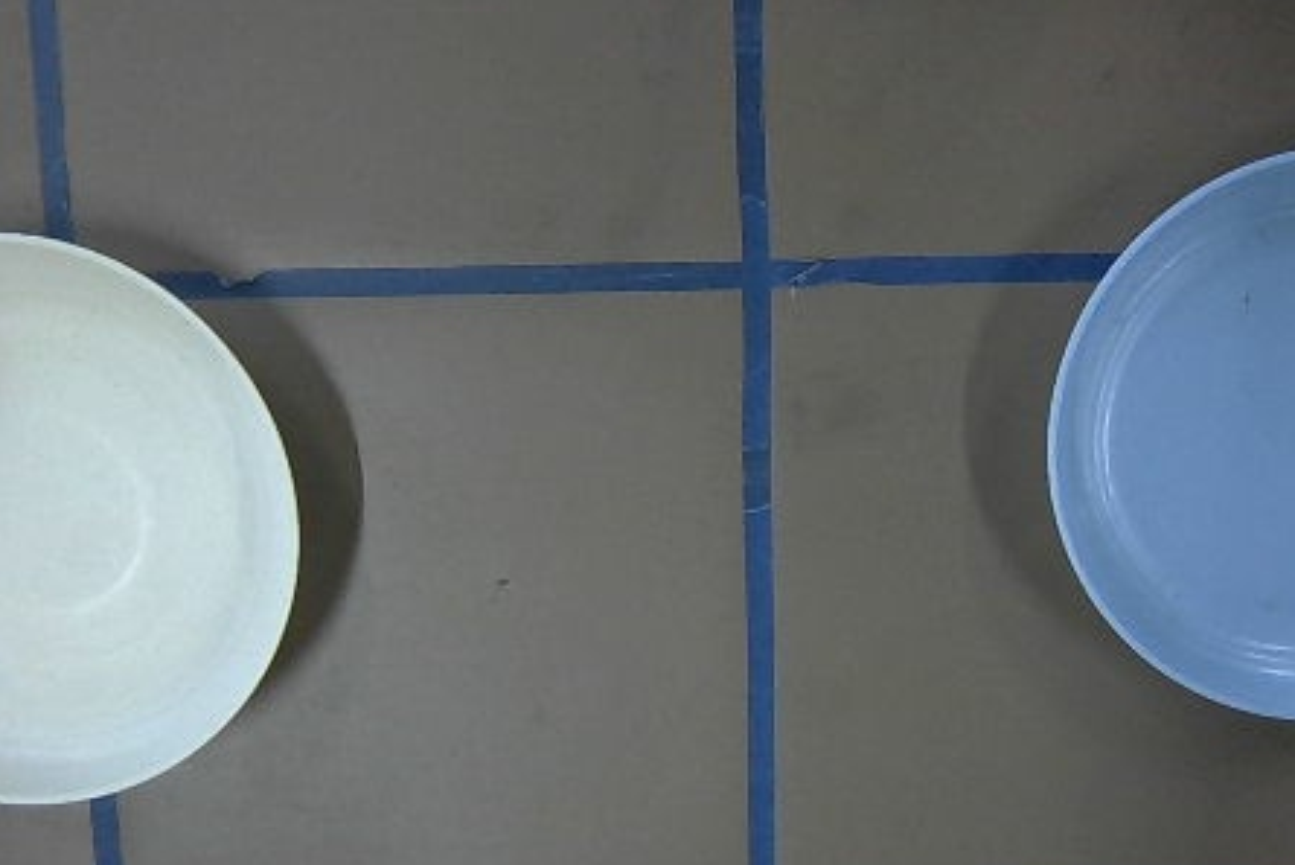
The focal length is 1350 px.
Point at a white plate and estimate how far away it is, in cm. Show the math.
Position in the image: (53, 499)
Edges: (53, 243), (53, 799)
Size in pixels = 799 - 243 = 556 px
True size ~ 19.8 cm
Depth = focal length * true size / size in pixels = 1350 * 19.8 / 556 = 48.1 cm
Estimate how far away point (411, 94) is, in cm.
47.5
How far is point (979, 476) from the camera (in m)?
0.494
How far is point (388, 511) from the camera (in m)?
0.495
